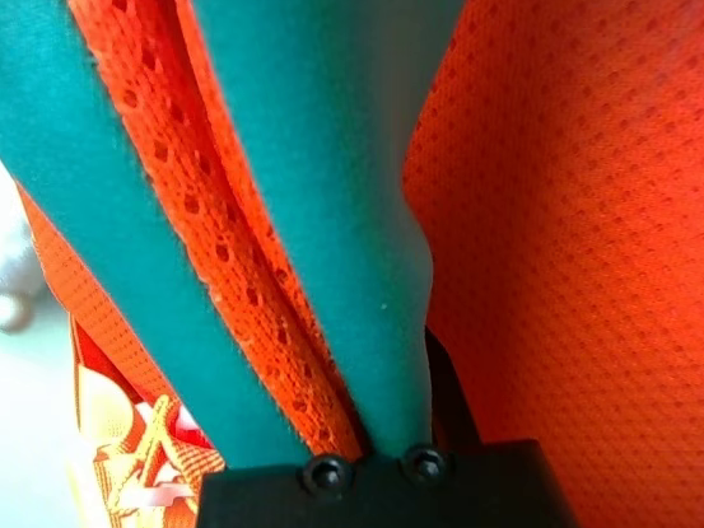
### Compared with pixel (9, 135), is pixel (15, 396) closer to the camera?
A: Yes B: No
B: No

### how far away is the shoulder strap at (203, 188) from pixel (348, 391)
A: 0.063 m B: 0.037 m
B: 0.037 m

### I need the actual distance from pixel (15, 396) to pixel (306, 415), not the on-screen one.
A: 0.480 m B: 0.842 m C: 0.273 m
C: 0.273 m

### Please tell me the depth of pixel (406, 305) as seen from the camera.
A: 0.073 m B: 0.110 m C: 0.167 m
A: 0.073 m

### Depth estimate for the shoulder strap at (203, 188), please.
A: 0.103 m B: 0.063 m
B: 0.063 m

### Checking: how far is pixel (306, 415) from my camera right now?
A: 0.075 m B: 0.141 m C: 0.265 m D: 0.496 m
A: 0.075 m

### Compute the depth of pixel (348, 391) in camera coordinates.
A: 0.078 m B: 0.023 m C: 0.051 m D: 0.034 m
A: 0.078 m

